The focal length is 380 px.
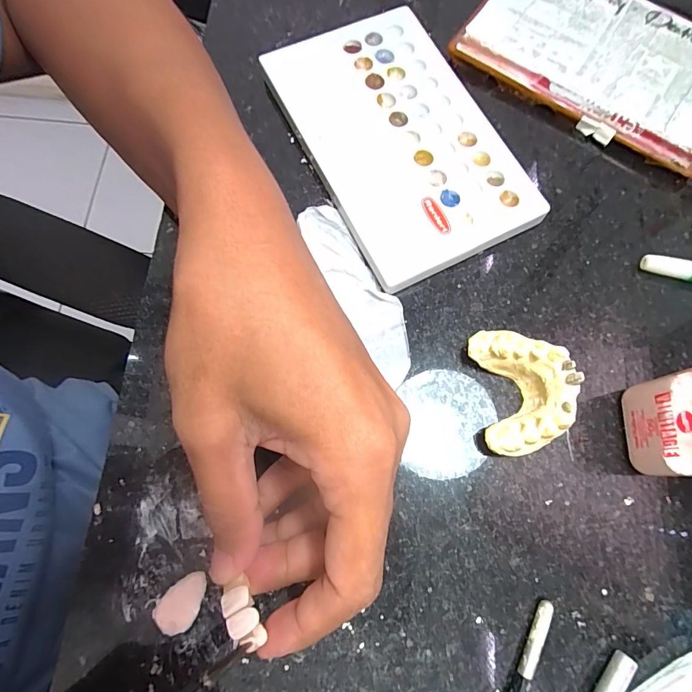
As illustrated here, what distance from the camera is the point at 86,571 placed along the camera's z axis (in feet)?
0.868

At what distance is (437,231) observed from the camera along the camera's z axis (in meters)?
0.193

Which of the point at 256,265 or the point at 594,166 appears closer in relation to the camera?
the point at 256,265

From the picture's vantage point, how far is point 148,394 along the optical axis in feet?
0.604

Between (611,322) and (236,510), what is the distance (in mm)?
190

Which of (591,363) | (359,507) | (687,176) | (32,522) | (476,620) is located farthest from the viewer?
(32,522)

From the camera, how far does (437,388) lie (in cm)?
17.9

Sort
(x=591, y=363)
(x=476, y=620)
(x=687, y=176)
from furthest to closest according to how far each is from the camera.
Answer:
(x=687, y=176), (x=591, y=363), (x=476, y=620)

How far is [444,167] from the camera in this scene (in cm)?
20.3

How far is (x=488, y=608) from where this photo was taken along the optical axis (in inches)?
5.84

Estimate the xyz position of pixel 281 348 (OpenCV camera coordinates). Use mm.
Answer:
(-18, 1, 115)

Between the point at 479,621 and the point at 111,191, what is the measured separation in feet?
5.499

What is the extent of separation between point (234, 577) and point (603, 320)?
19.9cm

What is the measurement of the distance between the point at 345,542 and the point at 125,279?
0.341 meters

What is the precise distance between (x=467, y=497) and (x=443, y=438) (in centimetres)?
2.8

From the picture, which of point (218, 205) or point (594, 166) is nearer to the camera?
point (218, 205)

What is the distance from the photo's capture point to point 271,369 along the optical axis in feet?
0.374

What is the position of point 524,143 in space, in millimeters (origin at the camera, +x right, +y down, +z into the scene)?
(100, -112, 218)

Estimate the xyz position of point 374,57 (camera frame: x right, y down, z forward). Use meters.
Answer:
(0.017, -0.159, 0.227)

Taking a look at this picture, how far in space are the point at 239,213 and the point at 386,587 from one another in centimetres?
15.4

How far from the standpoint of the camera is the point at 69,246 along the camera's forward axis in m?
0.364

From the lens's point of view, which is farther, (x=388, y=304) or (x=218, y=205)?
(x=388, y=304)

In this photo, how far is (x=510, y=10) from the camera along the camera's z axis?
229 millimetres
